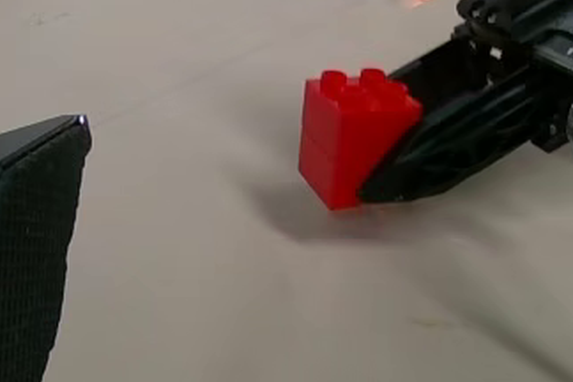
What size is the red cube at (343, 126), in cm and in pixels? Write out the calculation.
Actual size ≈ 5.0 cm
Edge pixels: (305, 180), (383, 73)
Apparent size = √((383 − 305)² + (180 − 73)²) = 132 px
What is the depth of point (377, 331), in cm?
21.3
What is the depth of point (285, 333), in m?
0.212
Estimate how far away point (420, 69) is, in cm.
27.4
